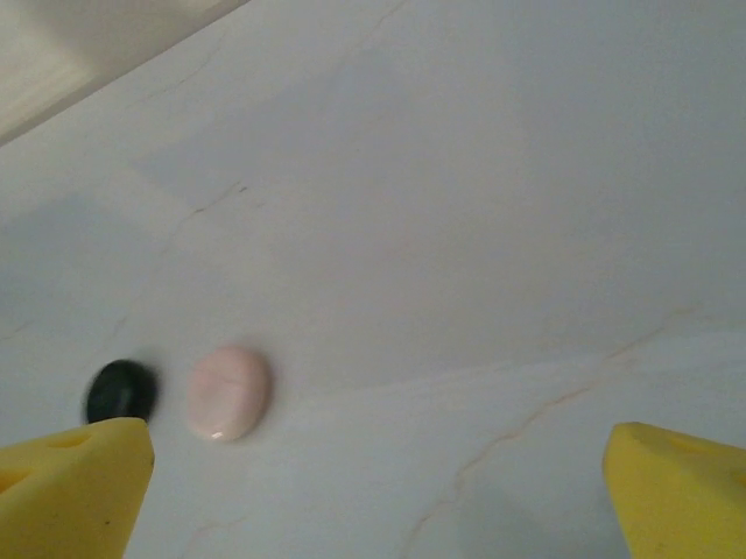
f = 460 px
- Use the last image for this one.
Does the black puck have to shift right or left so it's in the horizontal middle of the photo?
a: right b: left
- a
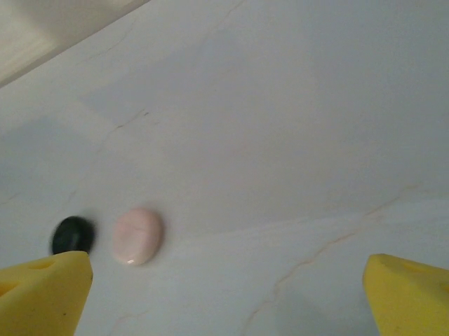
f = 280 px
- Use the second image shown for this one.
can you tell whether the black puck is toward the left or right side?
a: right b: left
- b
